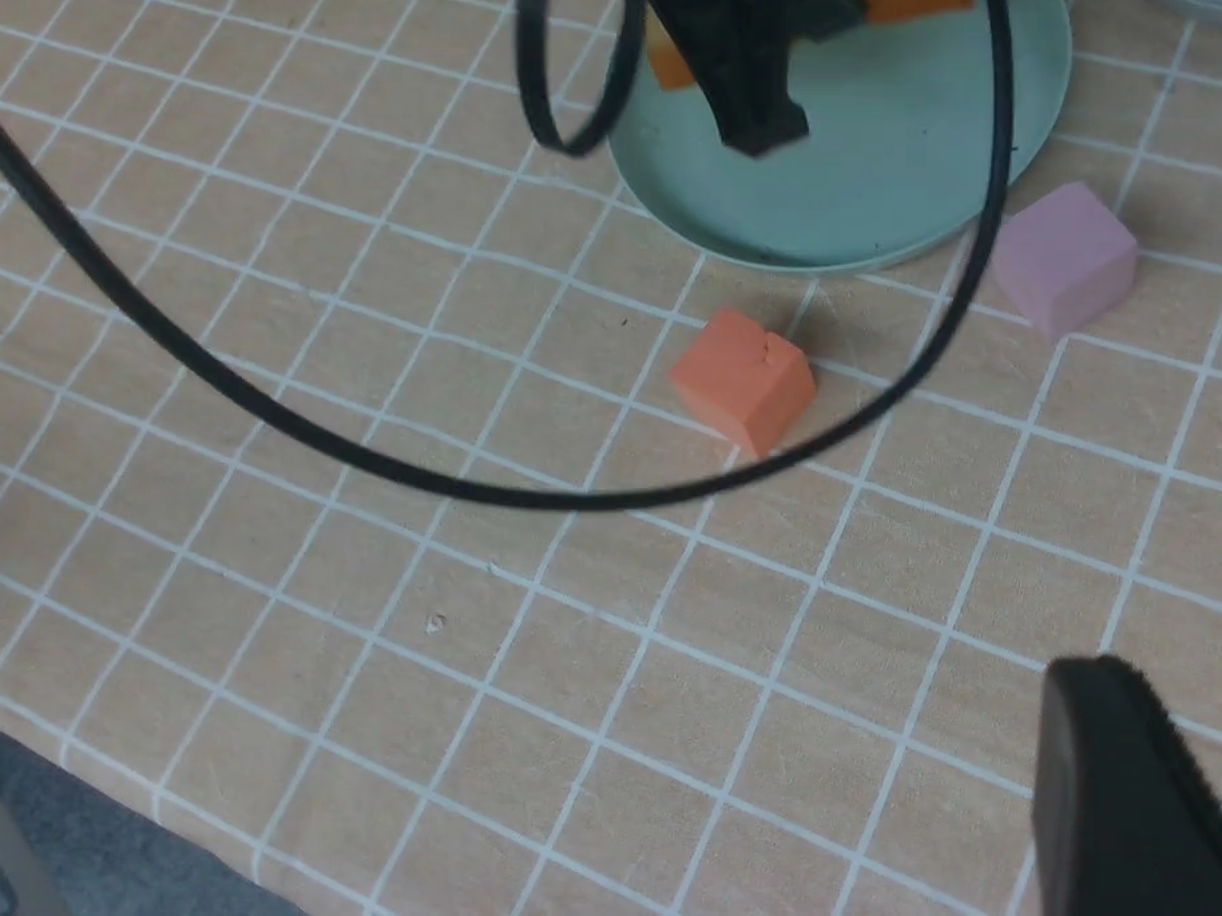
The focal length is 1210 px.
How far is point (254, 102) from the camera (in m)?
0.585
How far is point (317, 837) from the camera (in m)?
0.435
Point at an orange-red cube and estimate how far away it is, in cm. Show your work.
Position in the image: (740, 372)
Edges: (695, 341), (794, 420)
Span in pixels = sqrt((794 - 695)^2 + (420 - 341)^2) = 127 px
True span: about 4.7 cm
Depth = focal length * true span / span in pixels = 1210 * 4.7 / 127 = 44.8 cm
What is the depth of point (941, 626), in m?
0.411
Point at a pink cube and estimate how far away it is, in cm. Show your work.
Position in the image: (1066, 252)
Edges: (1011, 300), (1118, 221)
Span in pixels = sqrt((1118 - 1011)^2 + (300 - 221)^2) = 133 px
True span: about 4.5 cm
Depth = focal length * true span / span in pixels = 1210 * 4.5 / 133 = 40.9 cm
